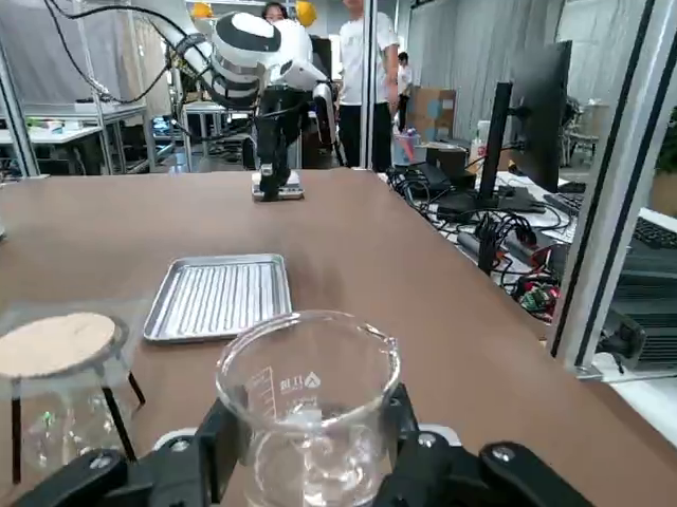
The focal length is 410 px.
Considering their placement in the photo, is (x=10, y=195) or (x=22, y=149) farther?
(x=22, y=149)

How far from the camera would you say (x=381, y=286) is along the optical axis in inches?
26.97

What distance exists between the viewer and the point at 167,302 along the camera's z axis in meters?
0.61

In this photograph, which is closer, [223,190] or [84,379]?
[84,379]

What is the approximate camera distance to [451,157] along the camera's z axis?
4.319ft

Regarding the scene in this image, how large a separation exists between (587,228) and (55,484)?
0.48 metres

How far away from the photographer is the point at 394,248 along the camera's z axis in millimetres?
838

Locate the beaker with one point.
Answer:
(309,395)

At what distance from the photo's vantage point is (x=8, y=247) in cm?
81.1

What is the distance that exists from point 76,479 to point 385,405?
0.08 meters

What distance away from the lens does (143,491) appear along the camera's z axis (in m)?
0.09

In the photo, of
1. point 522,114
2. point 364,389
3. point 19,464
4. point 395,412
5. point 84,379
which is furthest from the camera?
point 522,114

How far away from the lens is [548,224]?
1.02 meters

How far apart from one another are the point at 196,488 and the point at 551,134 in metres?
1.05

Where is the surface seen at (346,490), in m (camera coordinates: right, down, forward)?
(0.002, 0.078, 0.134)

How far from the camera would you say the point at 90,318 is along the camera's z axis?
35.2cm

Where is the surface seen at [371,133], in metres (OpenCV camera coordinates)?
(0.117, -0.446, 1.500)

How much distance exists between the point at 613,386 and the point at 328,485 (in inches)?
18.77
